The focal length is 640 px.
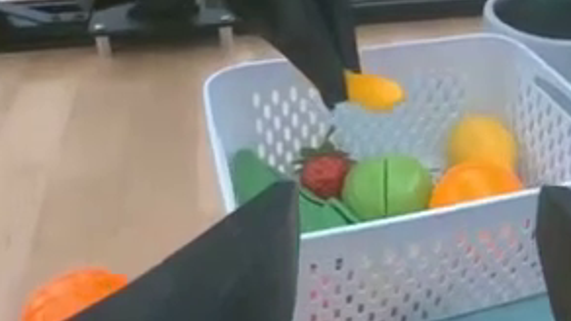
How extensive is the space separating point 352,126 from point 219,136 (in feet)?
0.28

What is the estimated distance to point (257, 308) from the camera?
83mm

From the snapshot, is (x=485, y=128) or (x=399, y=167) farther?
(x=485, y=128)

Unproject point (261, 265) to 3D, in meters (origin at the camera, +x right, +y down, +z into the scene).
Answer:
(-0.003, 0.013, 0.084)

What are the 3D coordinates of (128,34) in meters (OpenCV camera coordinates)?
(-0.137, -0.112, 0.575)

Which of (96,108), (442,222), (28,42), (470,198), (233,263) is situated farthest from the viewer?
(28,42)

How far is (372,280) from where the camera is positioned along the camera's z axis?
0.924 feet

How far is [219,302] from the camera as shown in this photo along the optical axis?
7.0cm

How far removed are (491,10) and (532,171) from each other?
0.455 feet

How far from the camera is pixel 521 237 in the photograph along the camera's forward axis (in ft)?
0.94

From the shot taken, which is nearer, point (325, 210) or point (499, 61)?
point (325, 210)

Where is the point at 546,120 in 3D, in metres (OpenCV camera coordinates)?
(0.153, -0.023, 0.356)

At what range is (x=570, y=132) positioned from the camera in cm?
33.6

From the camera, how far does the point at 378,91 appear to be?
0.28m

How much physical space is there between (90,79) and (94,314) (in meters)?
0.51

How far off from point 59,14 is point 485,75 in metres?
0.39

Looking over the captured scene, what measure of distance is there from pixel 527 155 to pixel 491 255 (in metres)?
0.12

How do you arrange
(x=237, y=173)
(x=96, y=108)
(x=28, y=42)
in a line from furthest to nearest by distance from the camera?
(x=28, y=42)
(x=96, y=108)
(x=237, y=173)

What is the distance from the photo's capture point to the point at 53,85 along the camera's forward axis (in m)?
0.54

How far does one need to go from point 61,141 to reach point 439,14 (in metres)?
0.36

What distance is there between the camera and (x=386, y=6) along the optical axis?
0.60 meters

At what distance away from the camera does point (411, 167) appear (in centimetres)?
35.5

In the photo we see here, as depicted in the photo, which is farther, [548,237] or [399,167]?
[399,167]
